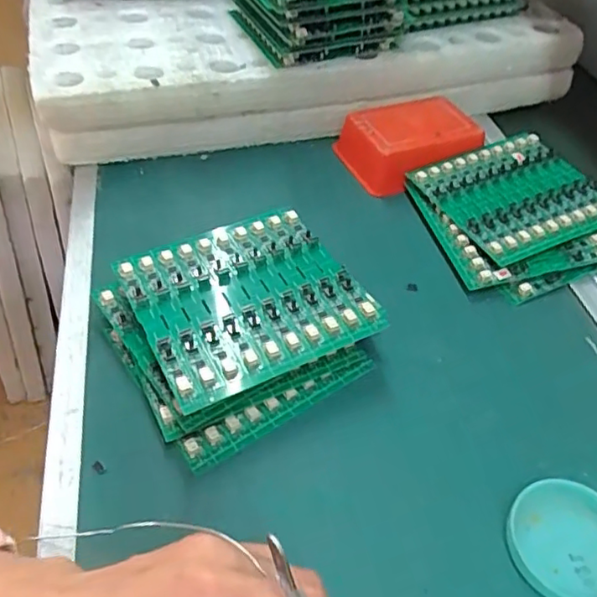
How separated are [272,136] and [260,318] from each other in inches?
11.16

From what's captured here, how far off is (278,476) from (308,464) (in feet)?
0.063

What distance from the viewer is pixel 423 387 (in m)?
0.390

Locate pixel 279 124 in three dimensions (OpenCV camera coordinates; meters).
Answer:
(-0.019, -0.177, 0.587)

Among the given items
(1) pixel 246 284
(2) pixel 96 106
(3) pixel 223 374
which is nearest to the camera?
(3) pixel 223 374

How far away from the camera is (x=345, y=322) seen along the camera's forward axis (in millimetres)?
375

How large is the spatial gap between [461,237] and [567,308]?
9.9 centimetres

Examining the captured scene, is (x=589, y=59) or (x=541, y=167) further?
(x=589, y=59)

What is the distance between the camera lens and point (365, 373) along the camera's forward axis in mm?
396

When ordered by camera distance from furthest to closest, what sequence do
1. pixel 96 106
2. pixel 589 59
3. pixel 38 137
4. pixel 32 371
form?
pixel 32 371 > pixel 38 137 > pixel 589 59 > pixel 96 106

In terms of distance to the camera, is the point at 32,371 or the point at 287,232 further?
the point at 32,371

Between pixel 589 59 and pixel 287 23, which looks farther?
pixel 589 59

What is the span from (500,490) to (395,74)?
41.5 cm

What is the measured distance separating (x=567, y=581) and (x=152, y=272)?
30.7 centimetres

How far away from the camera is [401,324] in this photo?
42.7 cm

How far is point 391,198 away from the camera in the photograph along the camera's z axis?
542mm

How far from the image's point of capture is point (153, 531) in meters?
0.278

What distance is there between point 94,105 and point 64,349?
0.232m

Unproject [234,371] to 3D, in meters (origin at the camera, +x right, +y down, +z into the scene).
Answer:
(-0.038, 0.043, 0.346)

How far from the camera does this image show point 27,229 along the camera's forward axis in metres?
0.934

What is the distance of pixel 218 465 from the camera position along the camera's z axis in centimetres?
35.0

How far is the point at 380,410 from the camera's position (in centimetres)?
37.5

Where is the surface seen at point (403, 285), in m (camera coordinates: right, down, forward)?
(0.083, -0.010, 0.459)
